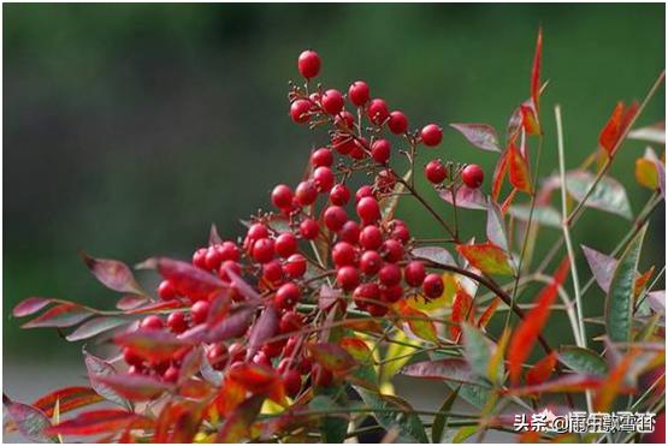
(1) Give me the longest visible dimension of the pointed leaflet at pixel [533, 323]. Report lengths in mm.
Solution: I'd put the pointed leaflet at pixel [533, 323] at 42 mm.
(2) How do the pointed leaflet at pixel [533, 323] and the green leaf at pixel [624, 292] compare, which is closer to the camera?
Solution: The pointed leaflet is closer.
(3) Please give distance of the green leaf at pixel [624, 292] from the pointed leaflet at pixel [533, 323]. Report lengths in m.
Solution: Roughly 0.097 m in a straight line.
